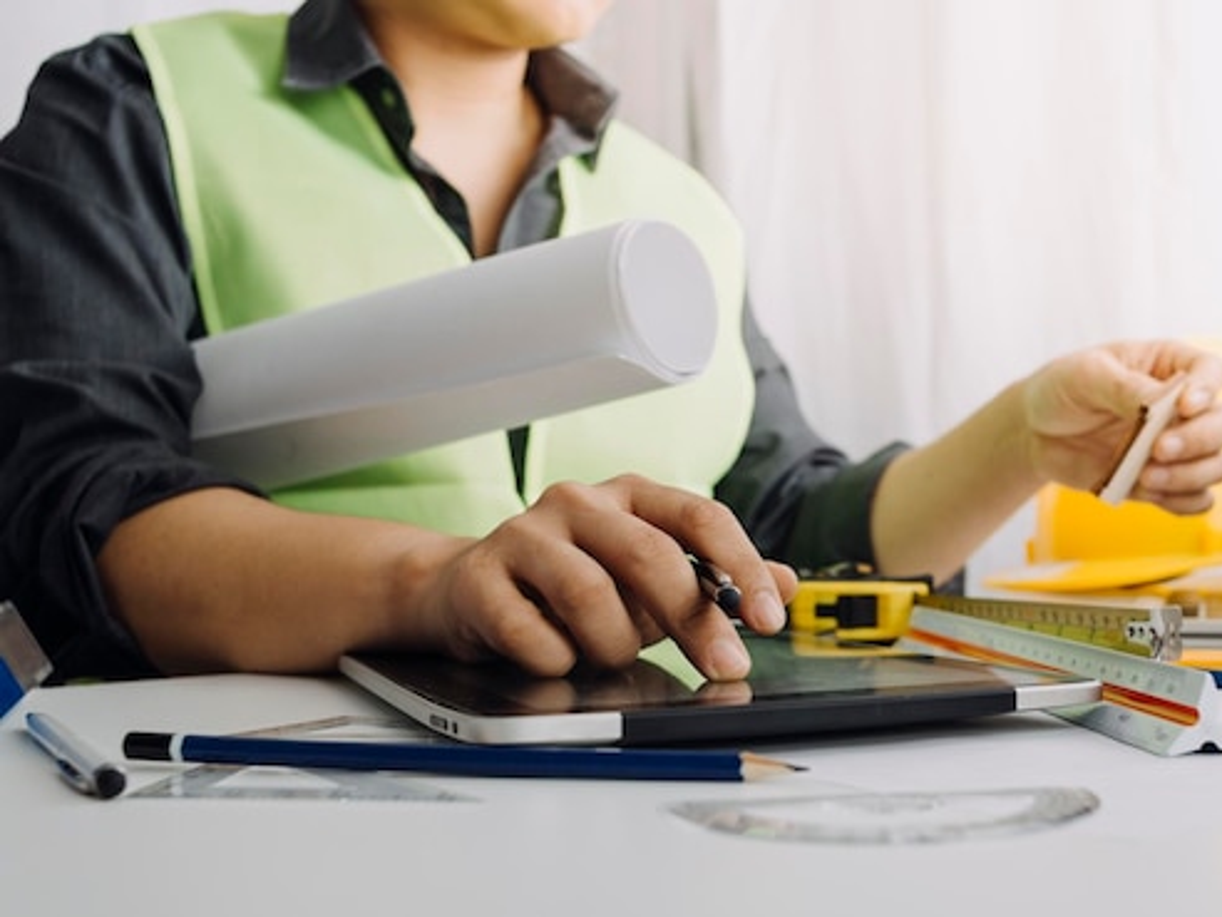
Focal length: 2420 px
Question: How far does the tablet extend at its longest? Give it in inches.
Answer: The longest measurement of the tablet is around 8.7 inches.

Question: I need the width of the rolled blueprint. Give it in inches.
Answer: Width-wise, the rolled blueprint comes in at 2.4 inches.

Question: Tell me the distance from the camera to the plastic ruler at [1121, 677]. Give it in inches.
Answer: From the lens, the plastic ruler at [1121, 677] is about 29.5 inches away.

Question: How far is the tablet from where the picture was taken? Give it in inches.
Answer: The scene depth at the tablet is 27.0 inches.

